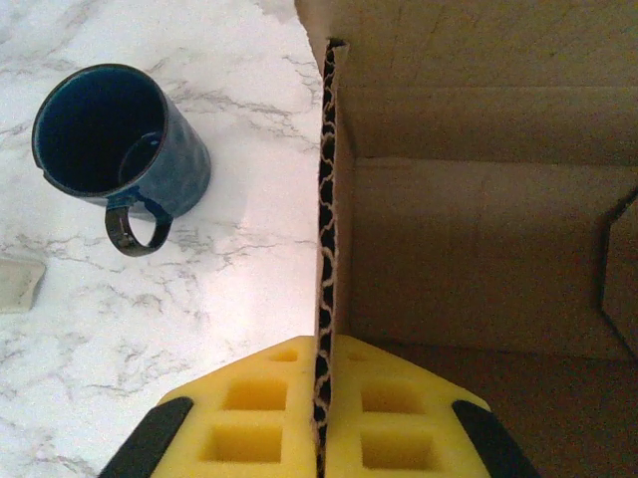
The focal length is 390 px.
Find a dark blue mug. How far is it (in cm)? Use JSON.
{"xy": [114, 143], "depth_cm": 30.6}
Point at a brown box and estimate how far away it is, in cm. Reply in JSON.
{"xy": [479, 166], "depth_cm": 19.8}
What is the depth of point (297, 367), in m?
0.07
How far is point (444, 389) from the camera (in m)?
0.07
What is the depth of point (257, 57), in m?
0.34
